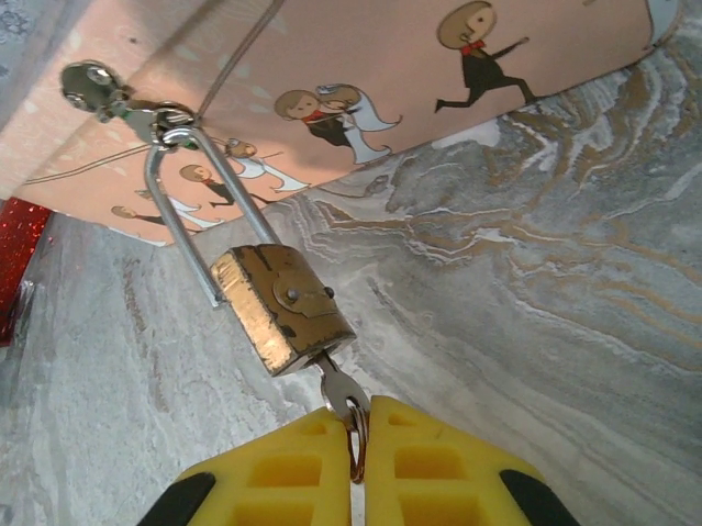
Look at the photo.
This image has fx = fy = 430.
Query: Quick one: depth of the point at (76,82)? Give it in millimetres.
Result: 108 millimetres
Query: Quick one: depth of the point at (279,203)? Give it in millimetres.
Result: 170 millimetres
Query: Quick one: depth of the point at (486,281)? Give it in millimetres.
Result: 105 millimetres
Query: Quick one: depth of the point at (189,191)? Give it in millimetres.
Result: 169 millimetres
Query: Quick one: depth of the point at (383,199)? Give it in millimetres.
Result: 137 millimetres
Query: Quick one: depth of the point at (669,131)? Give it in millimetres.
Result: 89 millimetres
